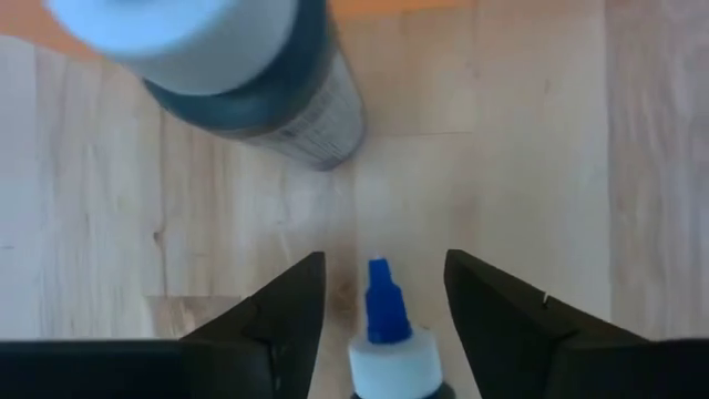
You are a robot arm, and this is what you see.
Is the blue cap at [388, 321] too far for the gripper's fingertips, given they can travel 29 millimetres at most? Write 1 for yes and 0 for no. 0
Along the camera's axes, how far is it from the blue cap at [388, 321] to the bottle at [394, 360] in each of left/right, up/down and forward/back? 1 millimetre to the right, 9 millimetres down, 6 millimetres back
